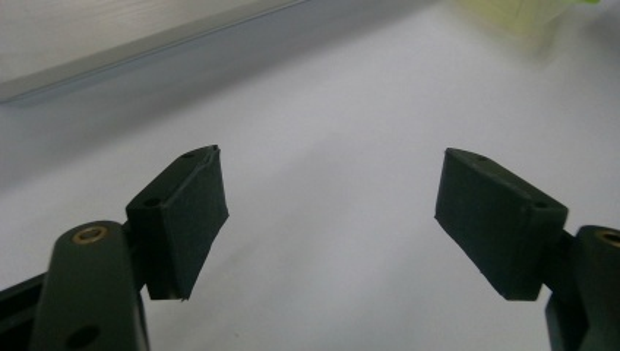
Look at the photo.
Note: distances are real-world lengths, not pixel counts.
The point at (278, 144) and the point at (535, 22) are 28.2 centimeters apart.
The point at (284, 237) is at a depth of 16.1 centimeters.
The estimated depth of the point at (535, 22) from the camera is 29.3 centimeters.
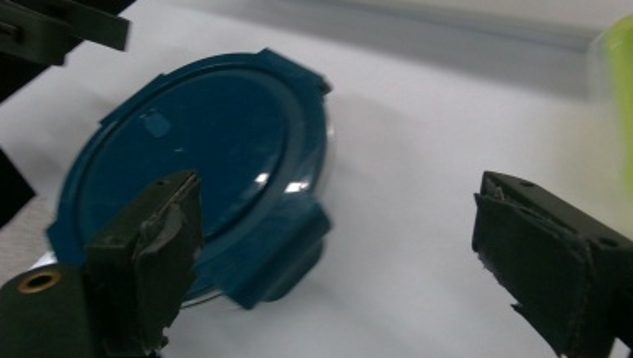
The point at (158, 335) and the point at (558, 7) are 29.2 centimeters apart.
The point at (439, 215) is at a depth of 20.2 centimeters.
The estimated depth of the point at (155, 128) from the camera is 19.5 centimeters.
